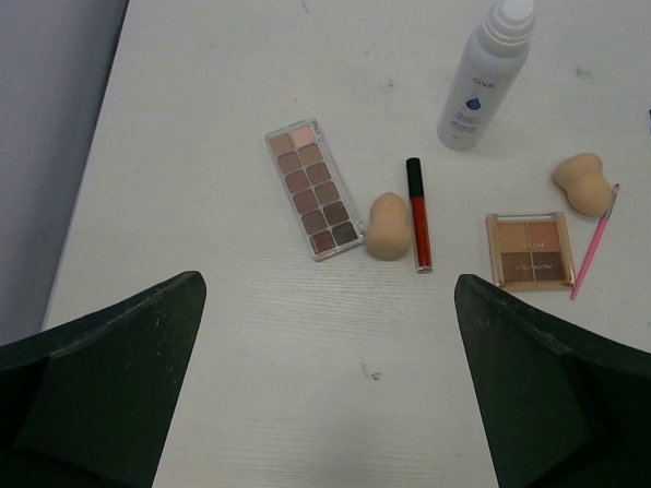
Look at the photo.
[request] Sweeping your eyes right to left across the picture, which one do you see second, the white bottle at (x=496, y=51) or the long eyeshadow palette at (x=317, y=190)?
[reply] The long eyeshadow palette
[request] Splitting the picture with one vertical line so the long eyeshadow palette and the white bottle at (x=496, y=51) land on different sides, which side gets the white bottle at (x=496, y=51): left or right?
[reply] Right
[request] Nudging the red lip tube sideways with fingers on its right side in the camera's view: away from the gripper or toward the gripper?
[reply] Toward the gripper
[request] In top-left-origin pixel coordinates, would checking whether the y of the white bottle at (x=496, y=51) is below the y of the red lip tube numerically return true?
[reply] Yes
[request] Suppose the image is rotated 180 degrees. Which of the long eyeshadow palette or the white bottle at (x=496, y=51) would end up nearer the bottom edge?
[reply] The white bottle
